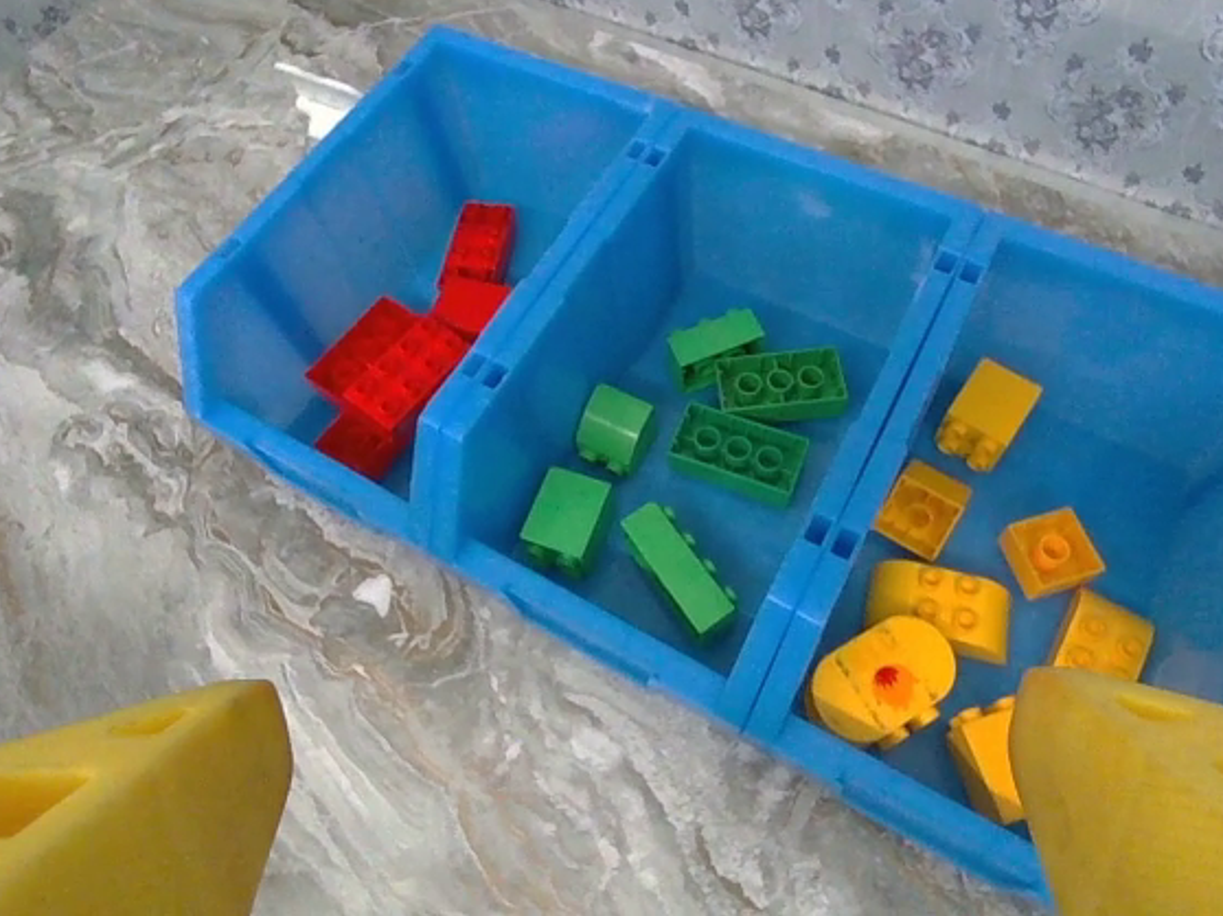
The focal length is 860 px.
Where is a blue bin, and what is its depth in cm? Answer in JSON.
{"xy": [737, 218], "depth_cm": 44.4}
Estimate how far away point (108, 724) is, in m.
0.079
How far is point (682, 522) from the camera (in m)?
0.429
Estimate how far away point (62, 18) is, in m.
0.725
